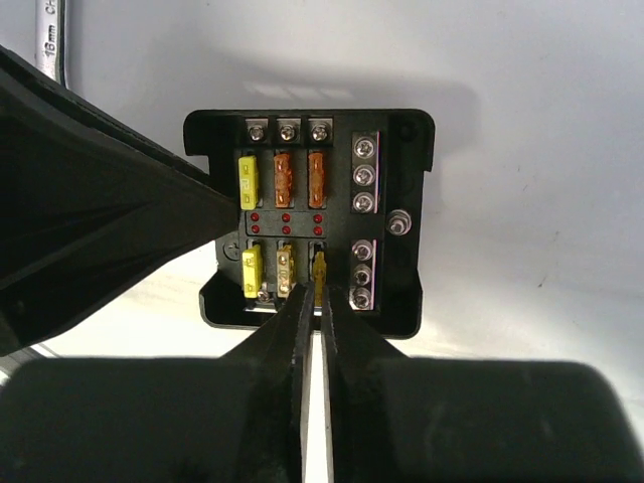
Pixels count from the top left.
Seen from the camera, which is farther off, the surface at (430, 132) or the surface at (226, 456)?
The surface at (430, 132)

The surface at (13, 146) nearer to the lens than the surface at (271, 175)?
Yep

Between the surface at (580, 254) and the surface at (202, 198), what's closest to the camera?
The surface at (202, 198)

